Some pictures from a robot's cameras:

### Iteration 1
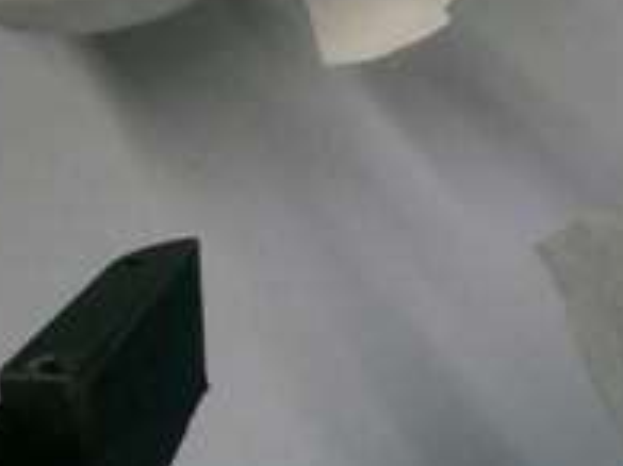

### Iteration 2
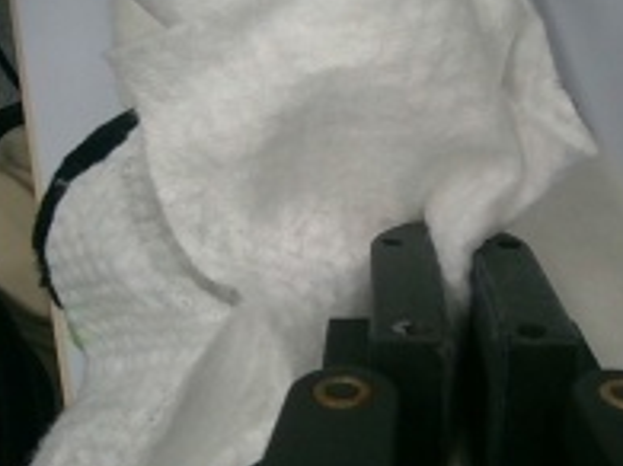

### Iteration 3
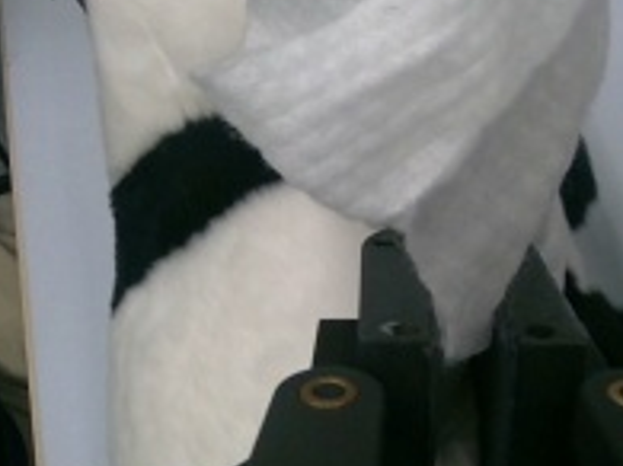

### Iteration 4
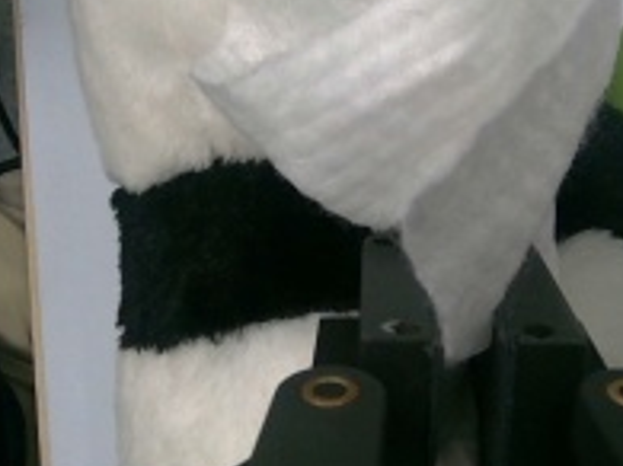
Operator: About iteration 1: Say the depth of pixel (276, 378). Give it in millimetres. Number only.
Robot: 205
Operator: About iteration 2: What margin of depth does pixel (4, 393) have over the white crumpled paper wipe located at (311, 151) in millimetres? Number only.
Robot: 233
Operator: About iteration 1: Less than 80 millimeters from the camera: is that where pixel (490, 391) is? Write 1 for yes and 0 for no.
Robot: 0
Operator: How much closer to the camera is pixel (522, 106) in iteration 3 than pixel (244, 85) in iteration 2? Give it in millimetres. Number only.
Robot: 41
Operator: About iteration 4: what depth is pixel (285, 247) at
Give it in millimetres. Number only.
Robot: 114
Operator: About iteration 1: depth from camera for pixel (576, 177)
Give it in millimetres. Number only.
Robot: 209
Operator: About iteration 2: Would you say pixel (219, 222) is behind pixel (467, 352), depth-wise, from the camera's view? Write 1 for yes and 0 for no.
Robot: 1
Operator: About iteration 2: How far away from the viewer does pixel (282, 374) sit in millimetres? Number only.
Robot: 114
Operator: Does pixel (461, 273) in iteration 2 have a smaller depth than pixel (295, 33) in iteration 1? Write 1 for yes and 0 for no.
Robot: 1
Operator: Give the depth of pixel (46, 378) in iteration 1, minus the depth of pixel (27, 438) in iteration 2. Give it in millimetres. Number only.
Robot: -286
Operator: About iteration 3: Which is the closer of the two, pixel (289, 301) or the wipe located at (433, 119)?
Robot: wipe located at (433, 119)
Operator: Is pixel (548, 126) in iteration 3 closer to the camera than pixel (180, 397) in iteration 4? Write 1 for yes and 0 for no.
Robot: 1
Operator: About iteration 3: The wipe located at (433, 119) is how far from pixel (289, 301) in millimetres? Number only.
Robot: 40
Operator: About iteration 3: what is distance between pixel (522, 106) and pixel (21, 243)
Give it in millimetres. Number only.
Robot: 268
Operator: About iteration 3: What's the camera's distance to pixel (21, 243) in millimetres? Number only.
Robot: 307
